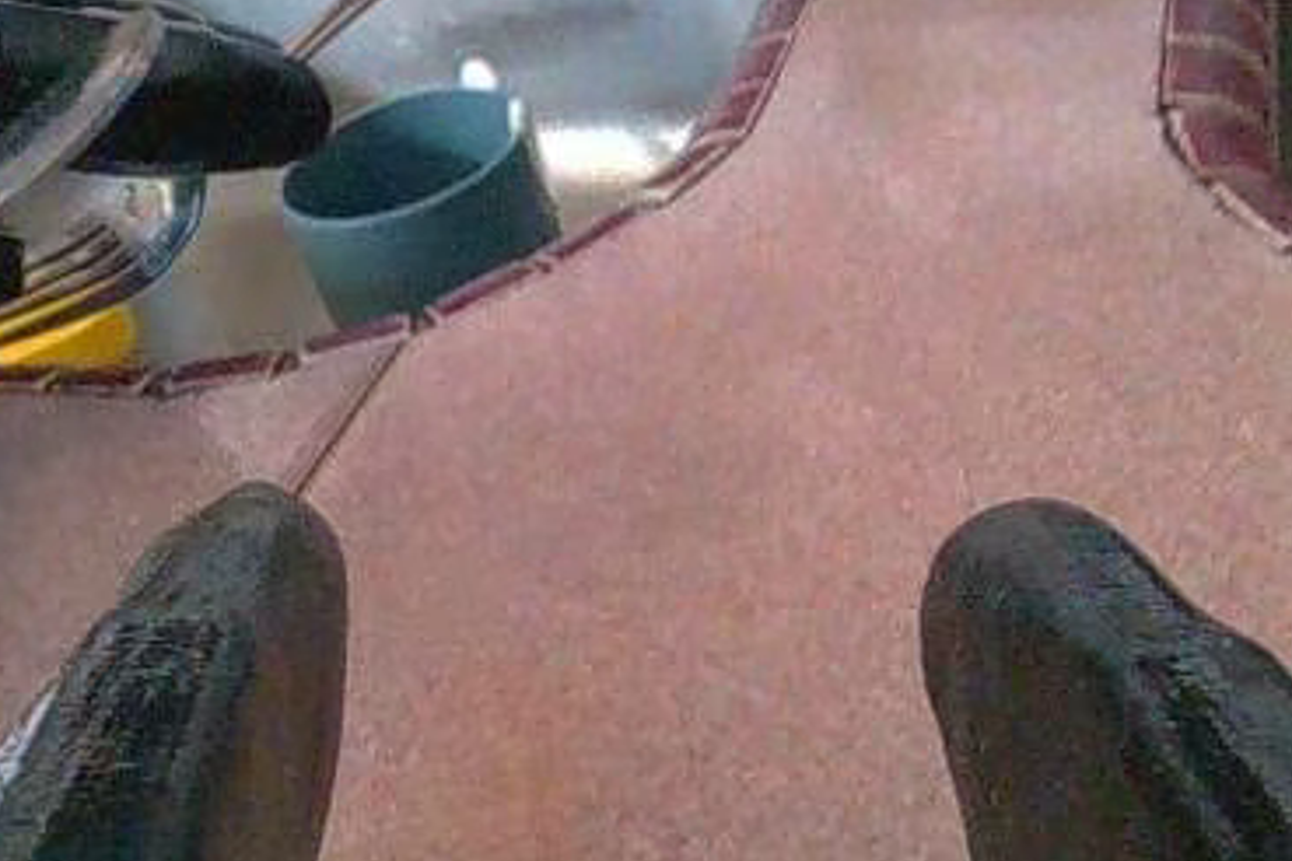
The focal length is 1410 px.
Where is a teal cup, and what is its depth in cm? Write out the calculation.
Position in the image: (404, 162)
Endpoints: (302, 255), (530, 141)
Span in the image = sqrt((530 - 302)^2 + (255 - 141)^2) = 255 px
True span: about 7.5 cm
Depth = focal length * true span / span in the image = 1410 * 7.5 / 255 = 41.5 cm
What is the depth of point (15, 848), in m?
0.062
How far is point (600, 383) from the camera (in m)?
0.194
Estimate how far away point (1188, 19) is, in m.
0.227
